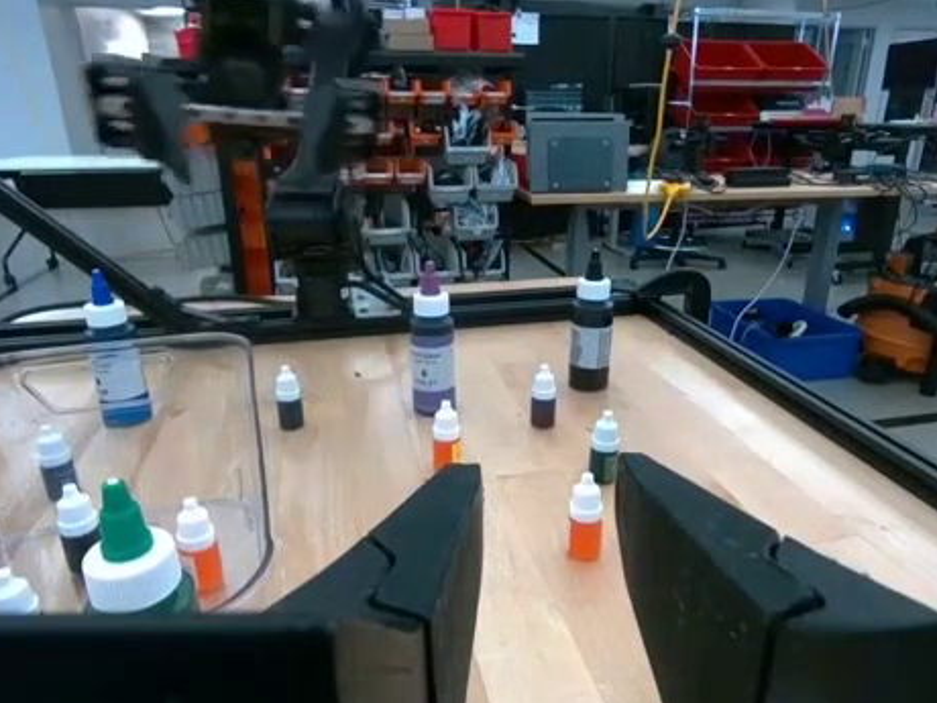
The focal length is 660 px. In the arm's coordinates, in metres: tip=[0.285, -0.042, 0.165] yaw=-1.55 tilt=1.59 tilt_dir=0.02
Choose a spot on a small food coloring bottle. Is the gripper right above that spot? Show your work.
Small food coloring bottle: at (585, 504)
Spot straight below the gripper: below the picture
Offset right in the picture: about 0.040 m
Offset up in the picture: about 0.211 m
Picture right, in the arm's axes = (cos(yaw), sin(yaw)) = (cos(-1.55), sin(-1.55)) = (0.021, -1.000)
Picture up, in the arm's axes = (-sin(yaw), cos(yaw)) = (1.000, 0.021)
Move = offset right * picture right + offset up * picture up = 0.040 * (0.021, -1.000) + 0.211 * (1.000, 0.021) = (0.212, -0.036) m
Target = tip + move = (0.285, -0.042) + (0.212, -0.036) = (0.497, -0.078) m
Length of the move = sqrt(0.212^2 + (-0.036)^2) = 0.215 m
Lined up (within 0.02 m)? 0.215 >= 0.02, so no
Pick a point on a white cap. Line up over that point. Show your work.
White cap: at (194, 532)
Spot straight below the gripper: below the picture
Offset right in the picture: about -0.156 m
Offset up in the picture: about 0.180 m
Picture right, in the arm's axes = (cos(yaw), sin(yaw)) = (cos(-1.55), sin(-1.55)) = (0.021, -1.000)
Picture up, in the arm's axes = (-sin(yaw), cos(yaw)) = (1.000, 0.021)
Move = offset right * picture right + offset up * picture up = -0.156 * (0.021, -1.000) + 0.180 * (1.000, 0.021) = (0.177, 0.160) m
Target = tip + move = (0.285, -0.042) + (0.177, 0.160) = (0.462, 0.118) m
Length of the move = sqrt(0.177^2 + 0.160^2) = 0.239 m
Lined up already (within 0.02 m)? 0.239 >= 0.02, so no
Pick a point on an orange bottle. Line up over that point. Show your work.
Orange bottle: at (449, 447)
Spot straight below the gripper: below the picture
Offset right in the picture: about -0.038 m
Offset up in the picture: about 0.301 m
Picture right, in the arm's axes = (cos(yaw), sin(yaw)) = (cos(-1.55), sin(-1.55)) = (0.021, -1.000)
Picture up, in the arm's axes = (-sin(yaw), cos(yaw)) = (1.000, 0.021)
Move = offset right * picture right + offset up * picture up = -0.038 * (0.021, -1.000) + 0.301 * (1.000, 0.021) = (0.300, 0.044) m
Target = tip + move = (0.285, -0.042) + (0.300, 0.044) = (0.585, 0.002) m
Length of the move = sqrt(0.300^2 + 0.044^2) = 0.303 m
Lined up already (within 0.02 m)? 0.303 >= 0.02, so no
